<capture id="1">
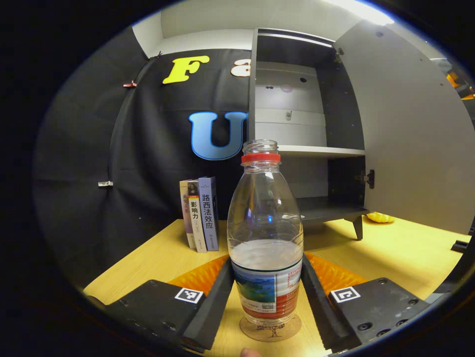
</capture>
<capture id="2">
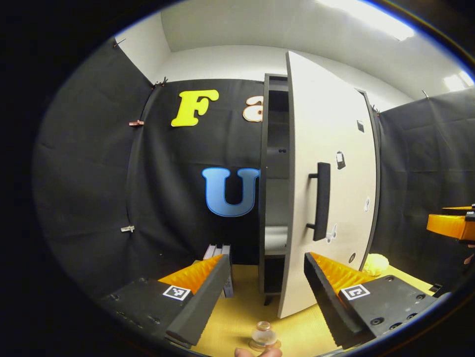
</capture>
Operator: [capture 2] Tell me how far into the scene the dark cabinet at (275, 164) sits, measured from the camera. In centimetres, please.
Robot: ~70.0 cm.
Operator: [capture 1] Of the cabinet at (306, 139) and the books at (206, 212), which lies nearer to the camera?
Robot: The books.
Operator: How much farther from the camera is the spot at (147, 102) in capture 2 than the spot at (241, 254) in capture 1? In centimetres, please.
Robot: 77.1 cm.
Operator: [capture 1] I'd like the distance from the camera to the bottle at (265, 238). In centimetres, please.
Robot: ~9.6 cm.
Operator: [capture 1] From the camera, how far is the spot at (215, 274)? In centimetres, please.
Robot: ~9.7 cm.
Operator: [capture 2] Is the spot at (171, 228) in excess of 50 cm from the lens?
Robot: Yes.
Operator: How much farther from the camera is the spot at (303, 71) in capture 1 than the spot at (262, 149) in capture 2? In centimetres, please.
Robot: 22.6 cm.
